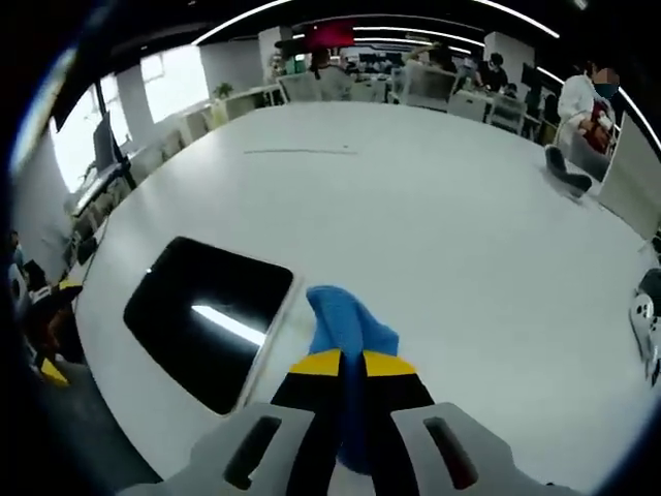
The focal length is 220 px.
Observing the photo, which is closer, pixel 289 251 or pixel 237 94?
pixel 289 251

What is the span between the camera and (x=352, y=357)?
0.336ft

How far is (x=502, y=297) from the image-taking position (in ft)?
0.594

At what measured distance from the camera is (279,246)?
24.4 cm

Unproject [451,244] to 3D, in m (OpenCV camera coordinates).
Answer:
(0.127, -0.009, 0.232)

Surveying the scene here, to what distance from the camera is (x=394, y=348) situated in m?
0.114

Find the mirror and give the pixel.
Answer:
(205, 318)

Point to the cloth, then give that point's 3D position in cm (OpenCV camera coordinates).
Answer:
[341,322], at (-0.1, 3.9, 11.4)

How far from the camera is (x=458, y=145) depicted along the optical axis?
44.5 cm

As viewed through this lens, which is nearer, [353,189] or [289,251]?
[289,251]

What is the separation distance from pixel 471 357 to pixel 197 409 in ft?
0.806

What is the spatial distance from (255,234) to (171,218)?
217 millimetres

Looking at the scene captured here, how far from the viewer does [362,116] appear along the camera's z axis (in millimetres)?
616

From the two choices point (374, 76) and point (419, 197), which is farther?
point (374, 76)

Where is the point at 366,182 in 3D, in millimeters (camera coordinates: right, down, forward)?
(36, -107, 323)

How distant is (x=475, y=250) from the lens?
0.224m

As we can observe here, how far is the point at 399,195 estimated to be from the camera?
297 millimetres

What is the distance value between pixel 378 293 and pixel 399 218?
11.2 cm

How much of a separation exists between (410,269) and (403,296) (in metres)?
0.033
